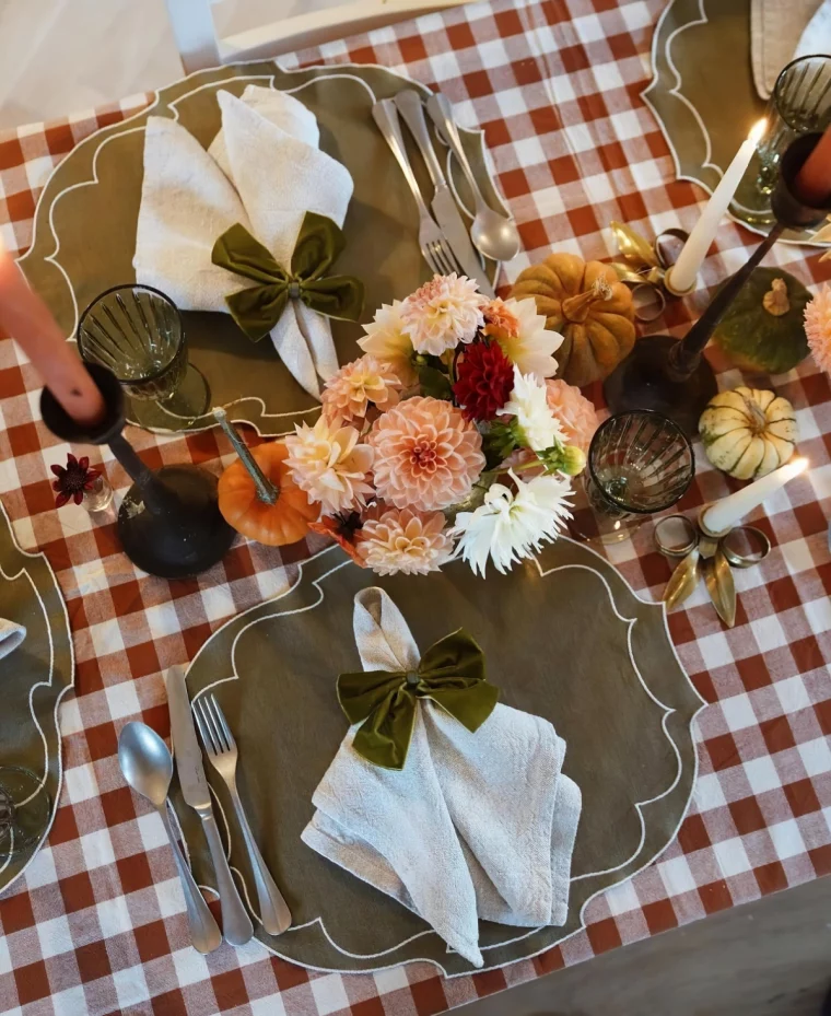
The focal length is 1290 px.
Q: camera to the silver knife located at (202, 805) distance pls
A) 309.7 centimetres
B) 101.3 centimetres
C) 177.1 centimetres
A: B) 101.3 centimetres
Q: Checking: how far is the olive green scalloped placemat located at (536, 670) from my camera right now?
A) 105.8 centimetres
B) 49.0 centimetres
C) 22.7 centimetres
A: A) 105.8 centimetres
Q: Which one is more in the foreground, the folded napkin located at (449, 808) or the point at (279, 76)?
A) the point at (279, 76)
B) the folded napkin located at (449, 808)
A: B) the folded napkin located at (449, 808)
Q: What is the distance between the camera and the silver spoon located at (155, 785)?
A) 30.9 centimetres
B) 102.1 centimetres
C) 17.0 centimetres
D) 56.2 centimetres
A: B) 102.1 centimetres
Q: How far does the silver fork located at (226, 769) lie from the point of view of this shot?
A) 48.9 centimetres
B) 102.8 centimetres
A: B) 102.8 centimetres
Q: Compute the depth of the point at (14, 853) in camera coordinates.
A) 101.8 centimetres
B) 62.8 centimetres
A: A) 101.8 centimetres
